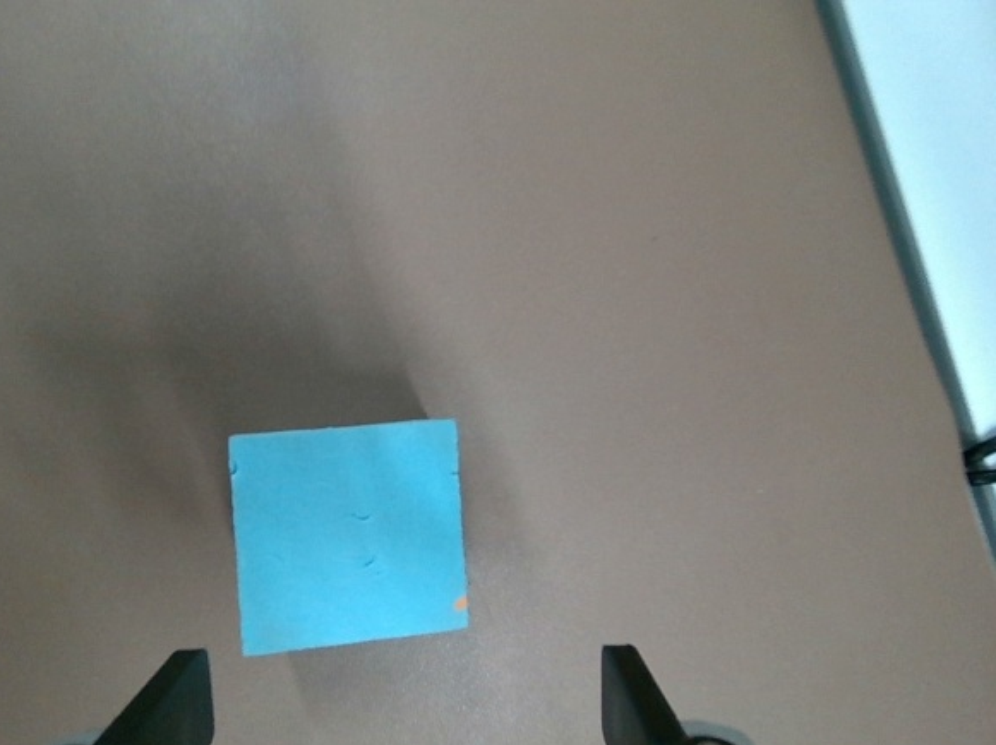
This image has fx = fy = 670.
Q1. Guess how far the light blue block at pixel column 347, row 512 is from the lens.
A1. 178 mm from the camera.

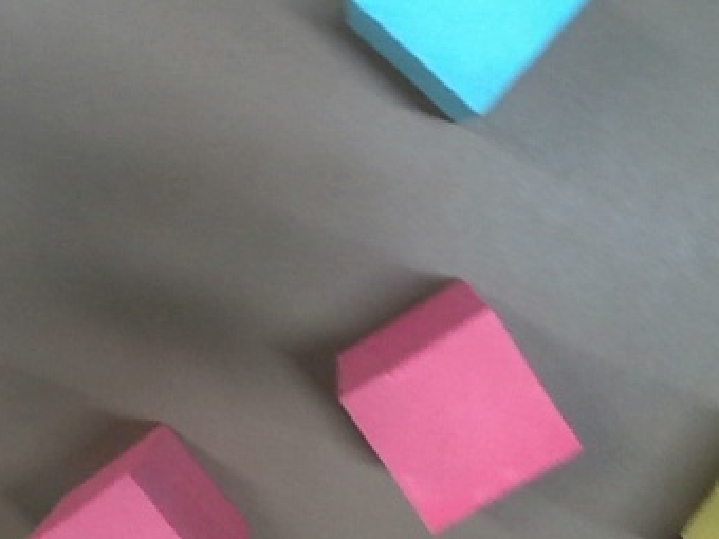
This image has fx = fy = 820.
Q2. Guess how far the pink block at pixel column 438, row 387 is from the lens.
A2. 275 mm from the camera.

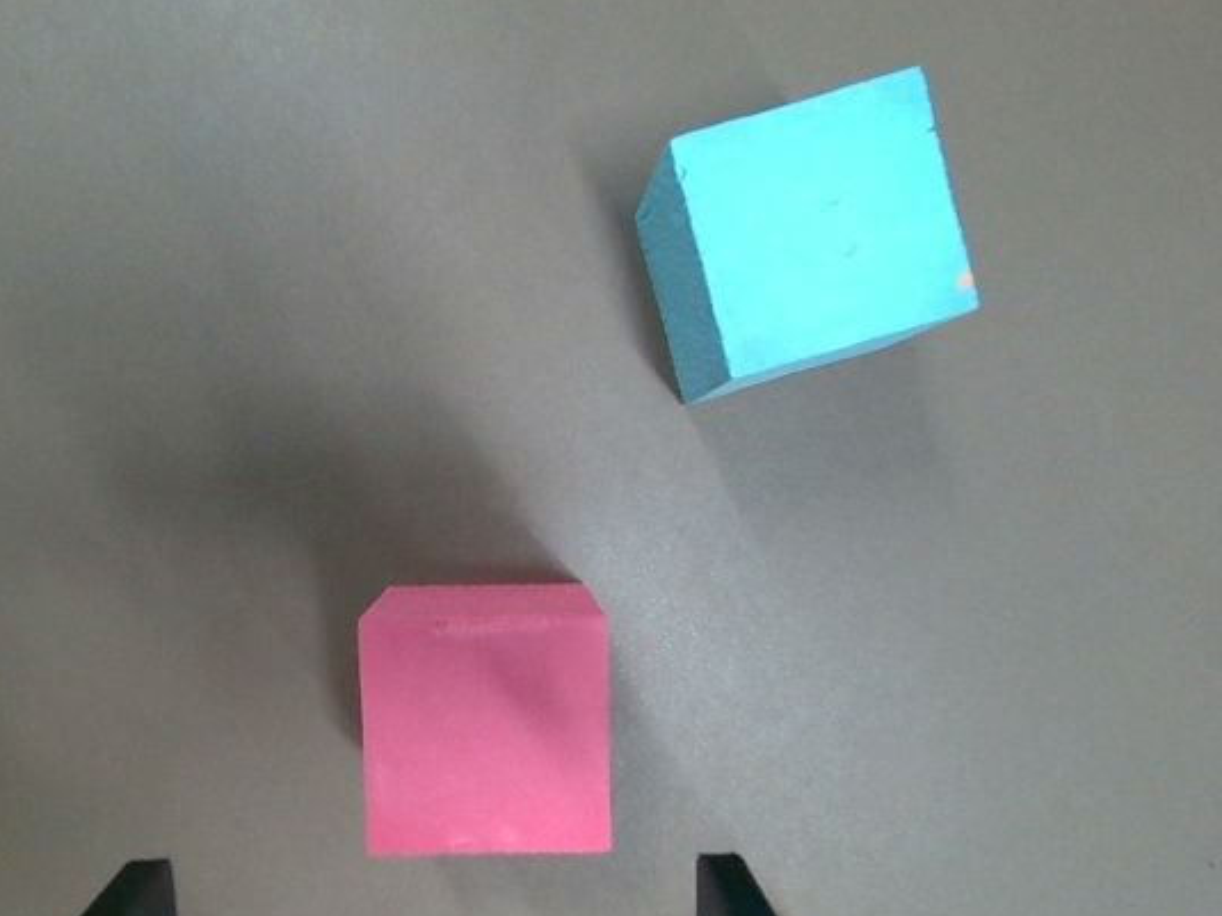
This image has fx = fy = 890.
Q3. Guess how far the pink block at pixel column 483, row 679 is from the lens.
A3. 209 mm from the camera.

